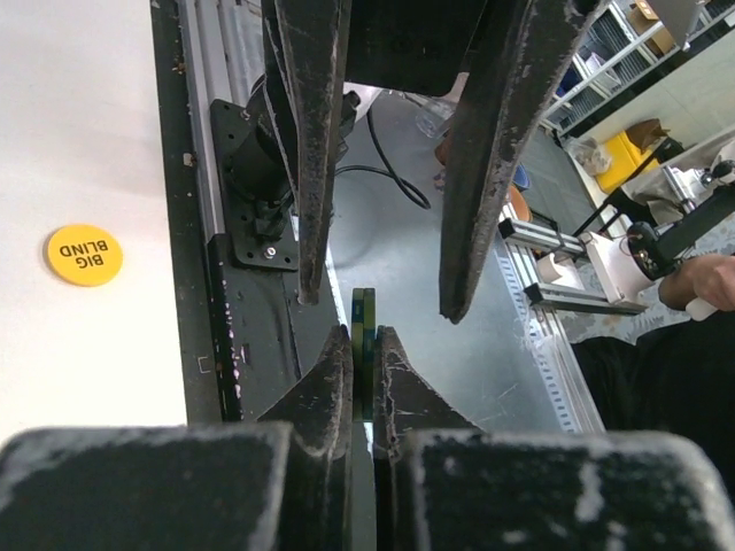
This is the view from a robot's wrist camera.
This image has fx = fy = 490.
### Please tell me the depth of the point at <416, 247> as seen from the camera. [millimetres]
around 646 millimetres

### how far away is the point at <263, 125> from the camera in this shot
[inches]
around 16.3 inches

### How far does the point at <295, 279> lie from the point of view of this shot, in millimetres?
around 482 millimetres

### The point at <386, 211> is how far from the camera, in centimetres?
around 64.3 centimetres

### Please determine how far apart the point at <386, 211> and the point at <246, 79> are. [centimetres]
around 23.1 centimetres

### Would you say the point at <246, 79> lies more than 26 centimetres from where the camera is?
yep

